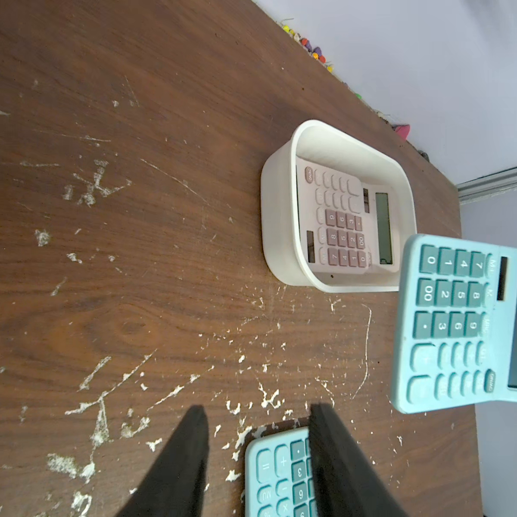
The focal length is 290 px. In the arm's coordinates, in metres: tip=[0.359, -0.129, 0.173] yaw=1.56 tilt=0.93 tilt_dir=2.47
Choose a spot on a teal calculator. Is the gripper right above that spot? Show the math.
Teal calculator: at (468, 356)
Spot straight below the gripper: (255, 419)
Offset right in the image ≈ 0.202 m
Offset up in the image ≈ 0.004 m
Image right, in the arm's axes = (cos(yaw), sin(yaw)) = (cos(1.56), sin(1.56)) = (0.011, 1.000)
Image up, in the arm's axes = (-sin(yaw), cos(yaw)) = (-1.000, 0.011)
Move = offset right · image right + offset up · image up = 0.202 · (0.011, 1.000) + 0.004 · (-1.000, 0.011) = (-0.002, 0.202) m
Goal = tip + move = (0.359, -0.129) + (-0.002, 0.202) = (0.357, 0.073) m
Distance to move = √((-0.002)² + 0.202²) = 0.202 m
Lined up (within 0.02 m)? 0.202 ≥ 0.02, so no
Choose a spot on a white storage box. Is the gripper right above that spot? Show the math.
White storage box: at (319, 144)
Spot straight below the gripper: (255, 419)
Offset right in the image ≈ 0.174 m
Offset up in the image ≈ 0.209 m
Image right, in the arm's axes = (cos(yaw), sin(yaw)) = (cos(1.56), sin(1.56)) = (0.011, 1.000)
Image up, in the arm's axes = (-sin(yaw), cos(yaw)) = (-1.000, 0.011)
Move = offset right · image right + offset up · image up = 0.174 · (0.011, 1.000) + 0.209 · (-1.000, 0.011) = (-0.207, 0.176) m
Goal = tip + move = (0.359, -0.129) + (-0.207, 0.176) = (0.152, 0.047) m
Distance to move = √((-0.207)² + 0.176²) = 0.272 m
Lined up (within 0.02 m)? 0.272 ≥ 0.02, so no
